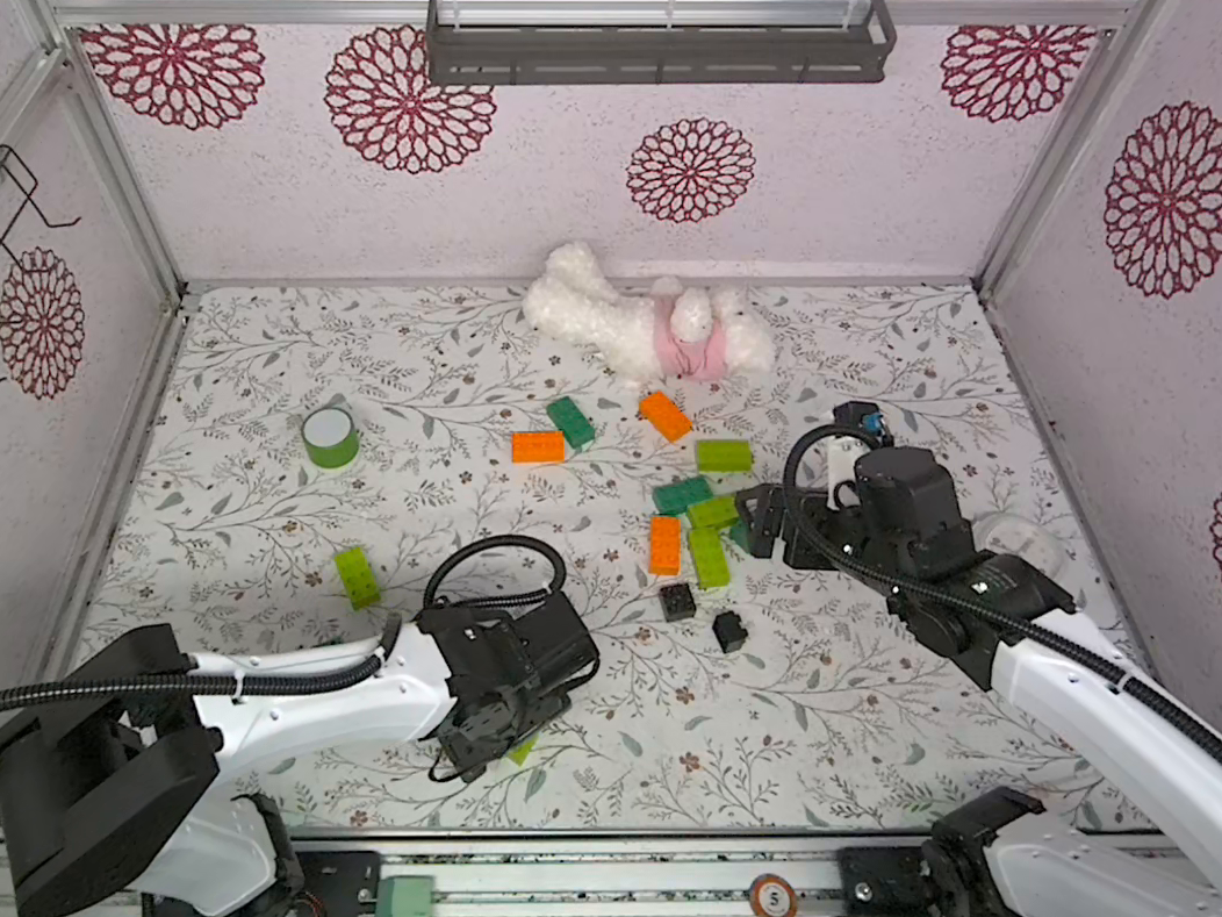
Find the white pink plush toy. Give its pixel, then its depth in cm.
(665, 331), 104.7 cm
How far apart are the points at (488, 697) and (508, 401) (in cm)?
54.4
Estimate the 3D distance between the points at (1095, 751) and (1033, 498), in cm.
57.3
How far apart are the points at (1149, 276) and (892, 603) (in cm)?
62.5
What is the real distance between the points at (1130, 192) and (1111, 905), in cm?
77.6
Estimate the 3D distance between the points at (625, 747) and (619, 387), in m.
0.443
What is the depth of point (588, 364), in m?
1.146
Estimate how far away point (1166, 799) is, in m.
0.470
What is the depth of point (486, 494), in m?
1.024
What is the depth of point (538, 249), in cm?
122.7
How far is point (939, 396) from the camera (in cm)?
111.7
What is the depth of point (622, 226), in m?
1.216
